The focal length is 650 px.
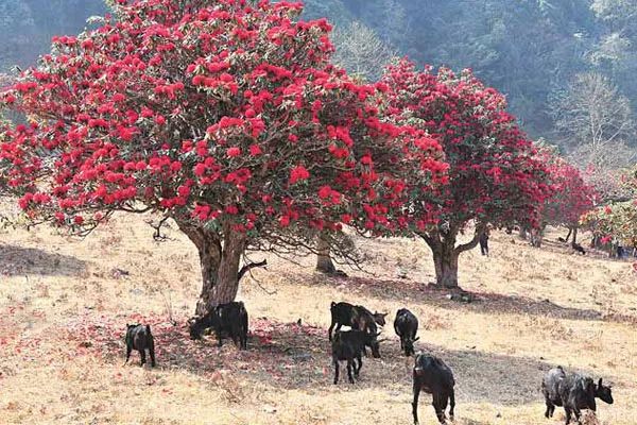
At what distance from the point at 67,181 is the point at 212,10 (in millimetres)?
4961

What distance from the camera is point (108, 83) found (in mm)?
12445

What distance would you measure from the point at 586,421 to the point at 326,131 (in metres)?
6.50

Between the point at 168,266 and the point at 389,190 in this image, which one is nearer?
the point at 389,190

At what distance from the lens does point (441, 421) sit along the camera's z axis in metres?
9.72

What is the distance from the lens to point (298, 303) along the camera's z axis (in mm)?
20672

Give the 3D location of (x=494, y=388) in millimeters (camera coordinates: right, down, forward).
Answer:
(3402, 3402, 12672)

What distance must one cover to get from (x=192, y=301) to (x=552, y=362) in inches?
398

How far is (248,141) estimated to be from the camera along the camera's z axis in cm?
1174

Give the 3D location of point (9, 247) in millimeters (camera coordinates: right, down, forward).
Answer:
(-11643, 1298, 24625)

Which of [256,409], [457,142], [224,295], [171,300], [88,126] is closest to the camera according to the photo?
[256,409]

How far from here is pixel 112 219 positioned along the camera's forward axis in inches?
1305

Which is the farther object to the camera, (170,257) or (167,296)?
(170,257)

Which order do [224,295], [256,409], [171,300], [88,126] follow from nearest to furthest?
1. [256,409]
2. [88,126]
3. [224,295]
4. [171,300]

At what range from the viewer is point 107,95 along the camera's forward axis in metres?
13.0

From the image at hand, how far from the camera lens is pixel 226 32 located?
13.1m

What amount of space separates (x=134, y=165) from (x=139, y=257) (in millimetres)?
14840

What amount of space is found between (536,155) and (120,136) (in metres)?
18.9

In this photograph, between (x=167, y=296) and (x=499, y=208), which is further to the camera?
(x=499, y=208)

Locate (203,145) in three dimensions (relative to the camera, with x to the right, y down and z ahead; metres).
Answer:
(-1.99, -1.16, 11.30)

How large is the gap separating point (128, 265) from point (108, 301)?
19.0 ft

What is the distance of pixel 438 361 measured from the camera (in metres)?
10.0

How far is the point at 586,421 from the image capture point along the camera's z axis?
10.1 metres
